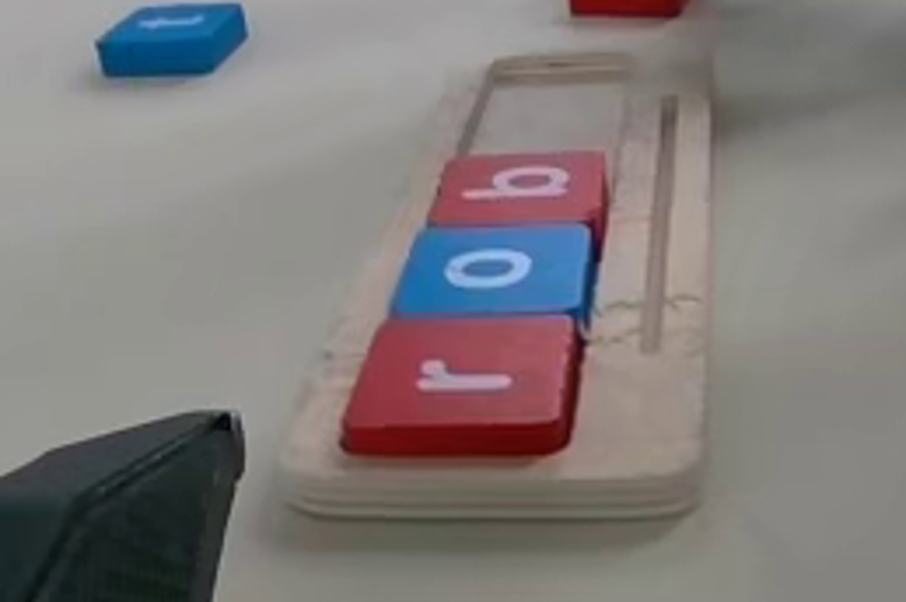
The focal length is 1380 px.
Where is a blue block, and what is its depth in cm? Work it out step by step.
Pixel: (169, 40)
Edge pixels: (99, 40), (246, 40)
Apparent size = 246 - 99 = 147 px
True size ≈ 3.7 cm
Depth = focal length · true size / apparent size = 1380 · 3.7 / 147 = 34.7 cm
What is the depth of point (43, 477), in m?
0.079
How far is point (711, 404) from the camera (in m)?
0.217
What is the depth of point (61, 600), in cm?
6.9
